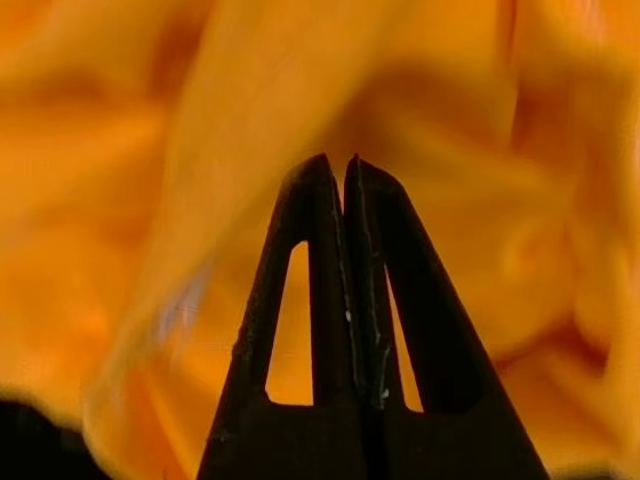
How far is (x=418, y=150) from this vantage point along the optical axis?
161 mm

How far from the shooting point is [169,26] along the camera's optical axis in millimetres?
160

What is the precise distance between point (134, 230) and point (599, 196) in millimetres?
106

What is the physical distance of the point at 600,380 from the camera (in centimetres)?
17.5

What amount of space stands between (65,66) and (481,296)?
108mm

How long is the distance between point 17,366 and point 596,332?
0.140m

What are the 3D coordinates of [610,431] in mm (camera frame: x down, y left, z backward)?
(44, -66, -175)

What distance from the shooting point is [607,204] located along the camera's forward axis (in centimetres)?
16.2

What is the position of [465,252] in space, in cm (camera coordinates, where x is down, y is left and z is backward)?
(0.3, -3.3, -17.0)

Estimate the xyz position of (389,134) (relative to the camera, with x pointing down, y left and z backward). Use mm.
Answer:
(-23, -15, -160)

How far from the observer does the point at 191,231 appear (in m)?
0.150

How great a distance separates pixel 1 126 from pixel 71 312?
0.159 ft

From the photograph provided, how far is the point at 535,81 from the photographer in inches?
6.12

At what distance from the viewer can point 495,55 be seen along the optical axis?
0.498ft

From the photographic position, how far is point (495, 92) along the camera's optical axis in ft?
0.508

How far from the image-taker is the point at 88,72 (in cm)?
16.4

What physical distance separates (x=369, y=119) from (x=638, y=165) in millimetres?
56

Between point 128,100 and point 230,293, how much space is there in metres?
0.051
